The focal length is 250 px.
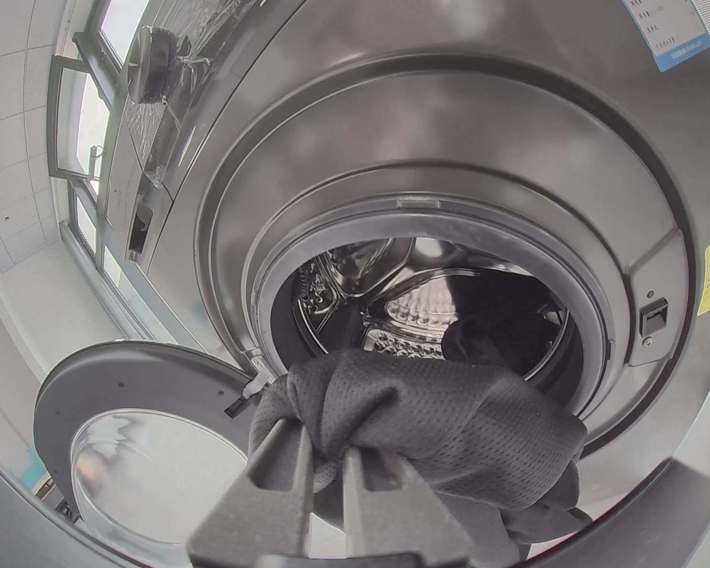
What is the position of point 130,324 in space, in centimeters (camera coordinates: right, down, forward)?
(-298.5, 61.1, 252.8)

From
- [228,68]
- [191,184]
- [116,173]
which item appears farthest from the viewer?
[116,173]

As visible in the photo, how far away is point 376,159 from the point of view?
0.396ft

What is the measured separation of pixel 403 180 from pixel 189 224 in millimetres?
184

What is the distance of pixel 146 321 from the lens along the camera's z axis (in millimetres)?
2458

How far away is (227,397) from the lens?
0.27m

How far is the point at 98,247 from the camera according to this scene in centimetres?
205.1

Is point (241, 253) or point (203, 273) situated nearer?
point (241, 253)

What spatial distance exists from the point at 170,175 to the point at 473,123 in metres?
0.22

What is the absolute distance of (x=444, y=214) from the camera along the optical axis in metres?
0.12

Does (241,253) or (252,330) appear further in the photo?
(252,330)

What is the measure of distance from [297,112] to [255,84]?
3.0 cm

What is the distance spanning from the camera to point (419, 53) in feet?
0.26

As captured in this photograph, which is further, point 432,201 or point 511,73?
point 432,201

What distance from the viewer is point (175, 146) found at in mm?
139

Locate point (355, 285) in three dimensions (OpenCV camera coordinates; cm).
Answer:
(0.1, 0.4, 55.8)

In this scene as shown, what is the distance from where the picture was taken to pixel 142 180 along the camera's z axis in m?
0.16

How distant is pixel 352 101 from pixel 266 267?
0.13 metres

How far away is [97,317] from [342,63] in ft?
13.08

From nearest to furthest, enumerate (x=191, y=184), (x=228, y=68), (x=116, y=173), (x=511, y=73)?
(x=511, y=73) < (x=228, y=68) < (x=191, y=184) < (x=116, y=173)

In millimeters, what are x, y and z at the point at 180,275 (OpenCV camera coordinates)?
(-200, -7, 244)

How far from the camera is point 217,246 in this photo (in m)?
0.20

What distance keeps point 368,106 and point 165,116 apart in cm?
14.6
